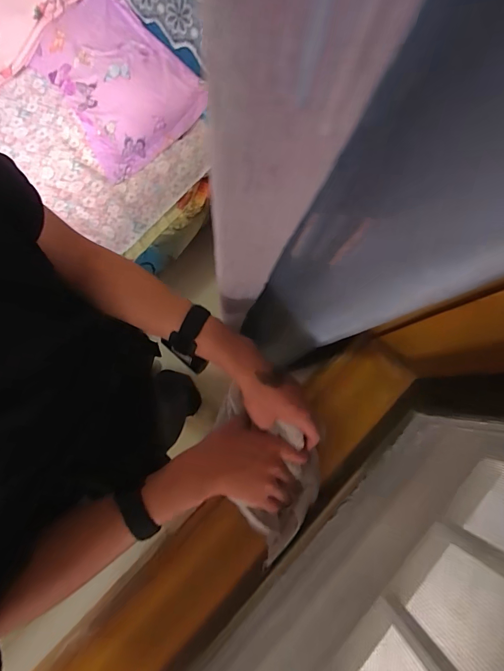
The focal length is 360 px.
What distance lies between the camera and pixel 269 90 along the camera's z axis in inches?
4.82

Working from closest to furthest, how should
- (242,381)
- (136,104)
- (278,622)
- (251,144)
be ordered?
(251,144), (242,381), (278,622), (136,104)

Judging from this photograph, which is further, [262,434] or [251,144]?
[262,434]

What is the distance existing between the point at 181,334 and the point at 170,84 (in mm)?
1128

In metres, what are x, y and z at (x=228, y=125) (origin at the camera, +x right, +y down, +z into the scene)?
(-0.010, -0.092, 0.148)

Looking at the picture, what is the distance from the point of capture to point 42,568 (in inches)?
14.80

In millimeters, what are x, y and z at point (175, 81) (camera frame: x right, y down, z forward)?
(-265, -876, 1140)

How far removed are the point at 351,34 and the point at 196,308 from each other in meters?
0.36

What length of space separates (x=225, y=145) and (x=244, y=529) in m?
0.53

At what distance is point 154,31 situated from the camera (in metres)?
1.19

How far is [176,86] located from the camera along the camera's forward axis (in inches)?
44.82

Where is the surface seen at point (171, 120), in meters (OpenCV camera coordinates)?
(-0.279, -0.745, 1.156)

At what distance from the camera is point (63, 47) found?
1.17m

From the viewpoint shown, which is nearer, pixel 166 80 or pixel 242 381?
pixel 242 381

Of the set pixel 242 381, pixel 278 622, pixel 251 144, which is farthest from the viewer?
pixel 278 622

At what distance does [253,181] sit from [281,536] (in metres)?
0.44

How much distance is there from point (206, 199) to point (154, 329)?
955 millimetres

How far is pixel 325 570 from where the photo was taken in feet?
1.79

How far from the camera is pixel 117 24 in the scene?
4.056ft

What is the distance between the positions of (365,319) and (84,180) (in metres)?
1.18

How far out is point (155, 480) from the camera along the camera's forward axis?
1.367 feet

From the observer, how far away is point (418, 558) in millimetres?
551

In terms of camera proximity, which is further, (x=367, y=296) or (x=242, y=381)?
(x=242, y=381)
